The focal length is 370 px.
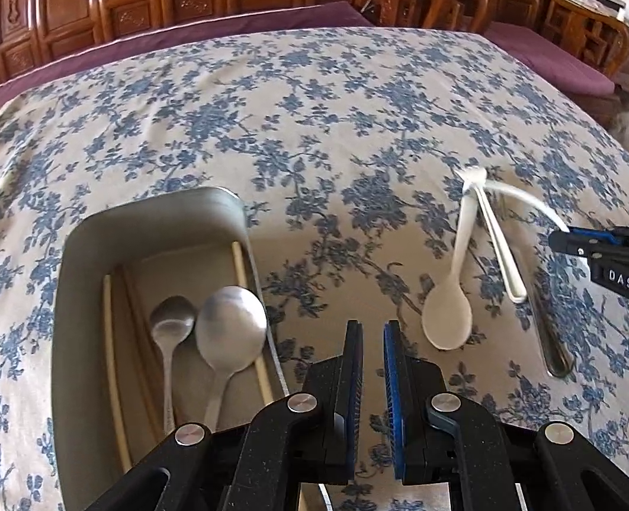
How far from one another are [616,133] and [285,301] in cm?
177.8

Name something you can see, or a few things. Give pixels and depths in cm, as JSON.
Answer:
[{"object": "cream spoon", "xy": [449, 307], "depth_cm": 22.4}, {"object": "grey tray", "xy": [79, 253], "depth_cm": 20.2}, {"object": "purple cushion", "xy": [552, 58], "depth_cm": 83.6}, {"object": "metal fork handle", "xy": [549, 342], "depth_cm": 20.7}, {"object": "cream utensil", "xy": [502, 247], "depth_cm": 24.8}]

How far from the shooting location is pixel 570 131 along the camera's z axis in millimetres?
385

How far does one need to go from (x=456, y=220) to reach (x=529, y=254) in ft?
0.220

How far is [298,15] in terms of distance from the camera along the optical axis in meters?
0.939

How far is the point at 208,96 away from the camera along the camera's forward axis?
1.316 feet

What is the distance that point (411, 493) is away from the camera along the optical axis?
0.519 ft

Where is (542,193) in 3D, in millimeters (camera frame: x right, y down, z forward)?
(220, -60, 302)

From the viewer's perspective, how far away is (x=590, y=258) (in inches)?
7.72

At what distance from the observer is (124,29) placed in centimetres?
93.0

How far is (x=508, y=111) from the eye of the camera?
0.402 m

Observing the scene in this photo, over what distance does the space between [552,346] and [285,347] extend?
17.8 centimetres

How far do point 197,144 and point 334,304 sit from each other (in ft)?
0.699

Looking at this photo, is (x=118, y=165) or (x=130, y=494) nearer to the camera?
(x=130, y=494)

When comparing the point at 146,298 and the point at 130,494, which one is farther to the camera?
the point at 146,298

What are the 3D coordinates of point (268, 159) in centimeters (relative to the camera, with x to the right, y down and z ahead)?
(-4.3, -8.6, 32.3)

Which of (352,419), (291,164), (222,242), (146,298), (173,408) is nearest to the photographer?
(352,419)

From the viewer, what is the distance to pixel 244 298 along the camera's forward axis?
0.208 metres
